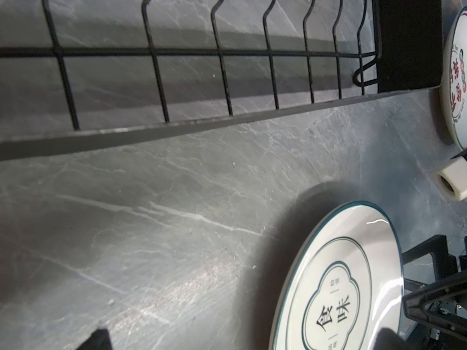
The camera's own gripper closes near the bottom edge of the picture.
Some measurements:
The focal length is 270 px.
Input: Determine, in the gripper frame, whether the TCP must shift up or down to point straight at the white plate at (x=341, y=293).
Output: down
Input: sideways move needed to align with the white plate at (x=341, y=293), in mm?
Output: right 89 mm
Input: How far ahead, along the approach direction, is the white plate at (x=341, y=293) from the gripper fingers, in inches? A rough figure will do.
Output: 5 in
